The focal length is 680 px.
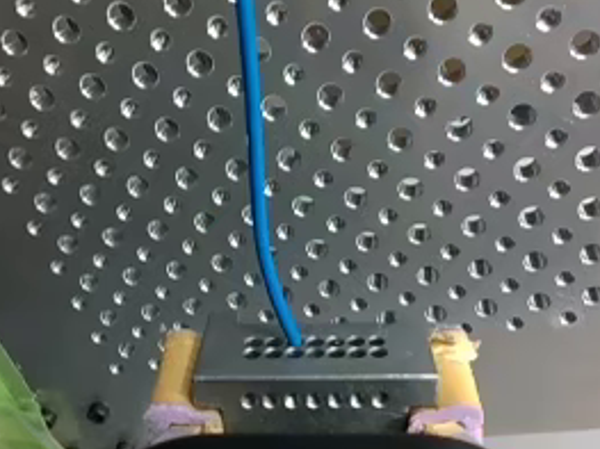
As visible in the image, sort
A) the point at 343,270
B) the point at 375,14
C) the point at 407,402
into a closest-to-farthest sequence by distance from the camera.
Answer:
the point at 407,402 < the point at 375,14 < the point at 343,270

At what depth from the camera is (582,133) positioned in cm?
22.7

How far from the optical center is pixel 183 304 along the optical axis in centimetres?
29.0

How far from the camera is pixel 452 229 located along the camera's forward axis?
25.4 centimetres

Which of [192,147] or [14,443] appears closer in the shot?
[192,147]

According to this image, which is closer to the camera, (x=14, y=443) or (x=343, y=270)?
(x=343, y=270)

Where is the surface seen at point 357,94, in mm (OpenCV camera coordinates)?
(19, -43, 229)

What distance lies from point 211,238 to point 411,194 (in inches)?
3.13

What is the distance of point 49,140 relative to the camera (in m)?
0.253

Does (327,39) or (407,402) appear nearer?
(407,402)

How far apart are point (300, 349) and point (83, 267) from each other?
205 millimetres

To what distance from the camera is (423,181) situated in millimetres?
244

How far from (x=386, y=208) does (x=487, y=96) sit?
0.175 feet

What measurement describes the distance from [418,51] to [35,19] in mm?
124

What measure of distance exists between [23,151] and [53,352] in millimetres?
105

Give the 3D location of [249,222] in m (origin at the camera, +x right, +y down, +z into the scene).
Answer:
(-0.019, -0.001, 0.262)

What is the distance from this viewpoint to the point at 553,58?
215mm

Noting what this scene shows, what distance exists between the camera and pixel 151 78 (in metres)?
0.238

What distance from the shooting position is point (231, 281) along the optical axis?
11.02 inches

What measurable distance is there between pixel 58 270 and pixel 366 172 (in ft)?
0.451

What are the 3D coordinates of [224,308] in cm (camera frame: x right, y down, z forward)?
(-3.2, 3.6, 28.8)

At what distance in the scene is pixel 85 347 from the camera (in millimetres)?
312

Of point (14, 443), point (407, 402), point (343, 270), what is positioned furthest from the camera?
point (14, 443)
